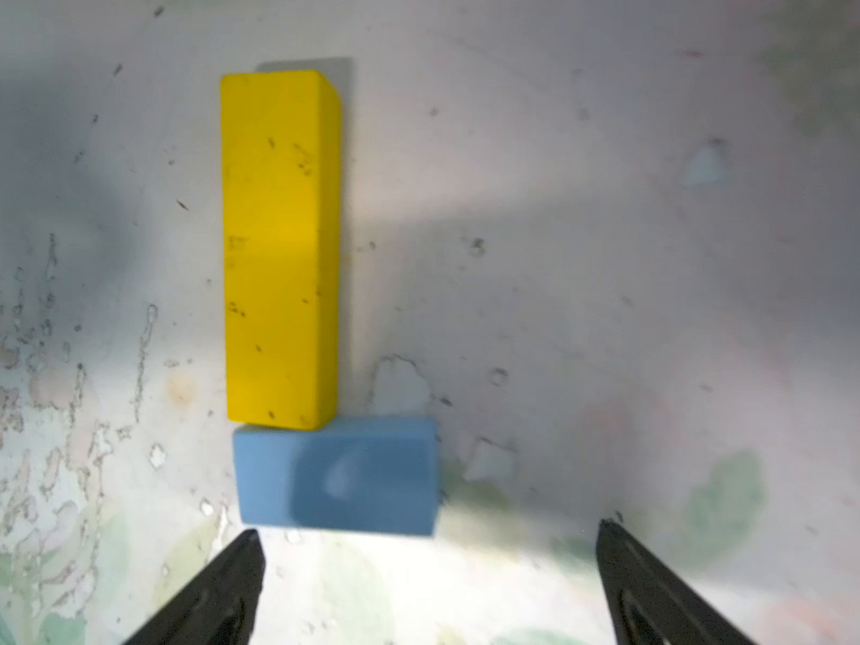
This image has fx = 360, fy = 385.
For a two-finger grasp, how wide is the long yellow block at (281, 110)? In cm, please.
About 3 centimeters
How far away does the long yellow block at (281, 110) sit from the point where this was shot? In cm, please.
About 9 centimeters
